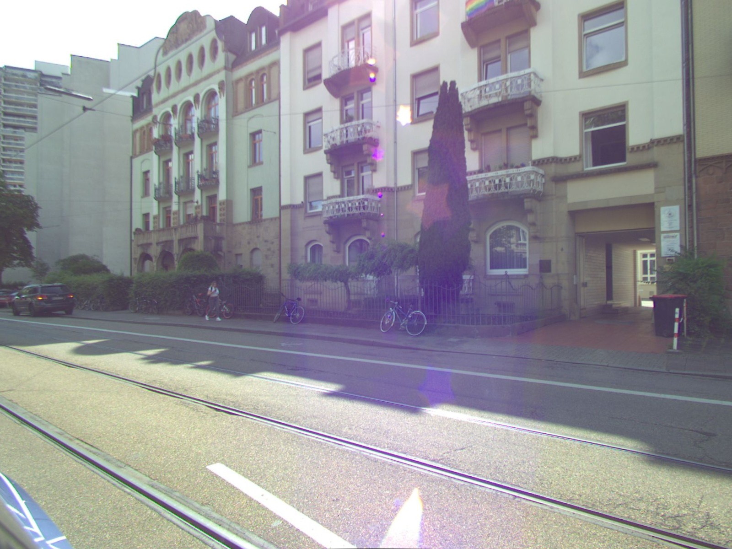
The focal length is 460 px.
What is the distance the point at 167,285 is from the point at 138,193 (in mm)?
19897

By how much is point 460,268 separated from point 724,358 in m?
6.53

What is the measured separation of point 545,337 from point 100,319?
20476 mm

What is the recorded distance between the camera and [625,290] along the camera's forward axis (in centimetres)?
2373

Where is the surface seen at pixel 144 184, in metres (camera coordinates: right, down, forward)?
(-18.52, -7.34, 38.83)

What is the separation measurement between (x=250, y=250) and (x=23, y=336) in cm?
1484

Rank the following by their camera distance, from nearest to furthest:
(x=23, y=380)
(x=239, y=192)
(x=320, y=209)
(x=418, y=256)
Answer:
(x=23, y=380)
(x=418, y=256)
(x=320, y=209)
(x=239, y=192)

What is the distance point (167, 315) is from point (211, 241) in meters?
7.17

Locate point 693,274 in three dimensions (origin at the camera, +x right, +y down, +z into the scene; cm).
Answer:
(854, 1, 1163)

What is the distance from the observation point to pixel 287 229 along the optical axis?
2611cm

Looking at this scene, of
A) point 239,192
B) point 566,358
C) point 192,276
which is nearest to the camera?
point 566,358

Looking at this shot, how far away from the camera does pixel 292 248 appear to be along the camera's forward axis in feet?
85.3

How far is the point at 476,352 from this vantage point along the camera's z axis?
34.2 feet

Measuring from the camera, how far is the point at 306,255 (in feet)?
84.3

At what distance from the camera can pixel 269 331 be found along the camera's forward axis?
47.3 feet

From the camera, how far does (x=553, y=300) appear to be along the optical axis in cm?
1561

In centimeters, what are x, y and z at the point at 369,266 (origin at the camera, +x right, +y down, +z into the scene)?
(12, -24, 1533)

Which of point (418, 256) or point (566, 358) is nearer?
point (566, 358)

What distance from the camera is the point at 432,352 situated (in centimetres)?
1088

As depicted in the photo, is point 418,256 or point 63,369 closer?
point 63,369

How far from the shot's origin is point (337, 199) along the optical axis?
21712 millimetres

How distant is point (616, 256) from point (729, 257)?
10671 mm

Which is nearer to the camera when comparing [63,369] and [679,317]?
[63,369]
